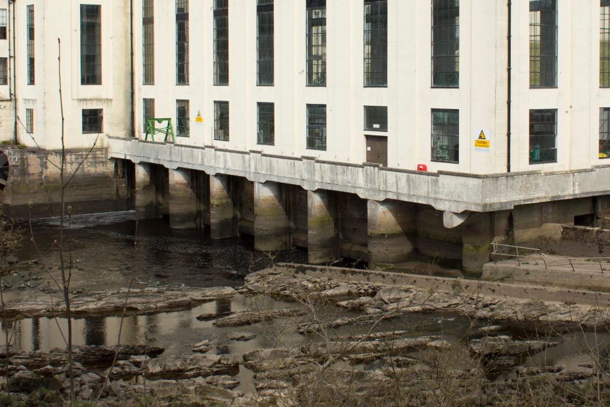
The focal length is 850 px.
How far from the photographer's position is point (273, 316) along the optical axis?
24.5 metres

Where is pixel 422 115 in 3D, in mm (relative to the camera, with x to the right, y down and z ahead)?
(4230, -3163, 30297)

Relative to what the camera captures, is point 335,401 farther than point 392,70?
No

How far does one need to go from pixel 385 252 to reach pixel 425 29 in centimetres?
805

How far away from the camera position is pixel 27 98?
52697mm

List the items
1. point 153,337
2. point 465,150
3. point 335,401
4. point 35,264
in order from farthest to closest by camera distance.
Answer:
1. point 35,264
2. point 465,150
3. point 153,337
4. point 335,401

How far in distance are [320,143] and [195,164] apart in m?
7.75

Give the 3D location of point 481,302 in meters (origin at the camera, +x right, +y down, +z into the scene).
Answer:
(4.95, 2.74, 23.87)

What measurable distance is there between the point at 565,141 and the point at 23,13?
35.2 meters

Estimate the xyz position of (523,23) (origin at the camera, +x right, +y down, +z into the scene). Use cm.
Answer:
(748, -612, 2829)

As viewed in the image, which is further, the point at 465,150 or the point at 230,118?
the point at 230,118

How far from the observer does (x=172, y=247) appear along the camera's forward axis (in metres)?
37.9

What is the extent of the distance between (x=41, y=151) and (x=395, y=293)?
30555 millimetres

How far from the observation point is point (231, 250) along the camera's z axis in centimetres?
3709

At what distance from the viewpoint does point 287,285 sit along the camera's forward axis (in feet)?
92.8

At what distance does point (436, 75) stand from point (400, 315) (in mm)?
9906

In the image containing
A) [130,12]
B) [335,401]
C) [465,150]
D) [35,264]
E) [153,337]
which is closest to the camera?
[335,401]

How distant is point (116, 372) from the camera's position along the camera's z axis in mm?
20214

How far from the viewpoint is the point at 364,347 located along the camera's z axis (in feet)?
65.9

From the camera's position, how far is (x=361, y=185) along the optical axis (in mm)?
30757

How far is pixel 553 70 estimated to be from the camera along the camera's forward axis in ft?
95.6

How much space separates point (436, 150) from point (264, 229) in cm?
932

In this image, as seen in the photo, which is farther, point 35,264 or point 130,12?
point 130,12
